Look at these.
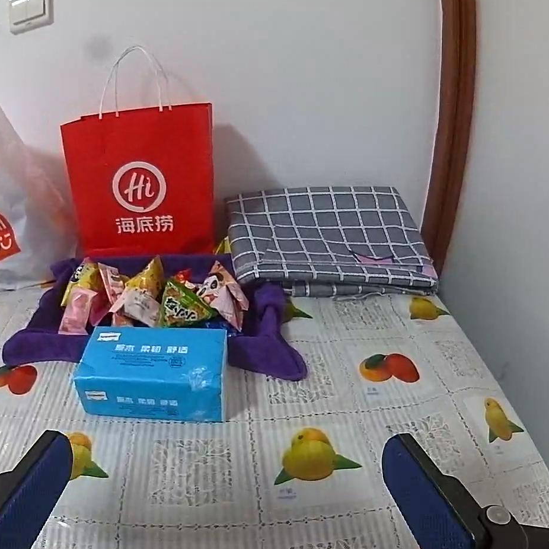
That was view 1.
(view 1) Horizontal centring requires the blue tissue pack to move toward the right.
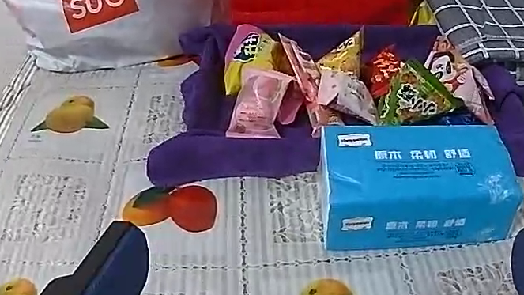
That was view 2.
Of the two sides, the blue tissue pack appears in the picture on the right.
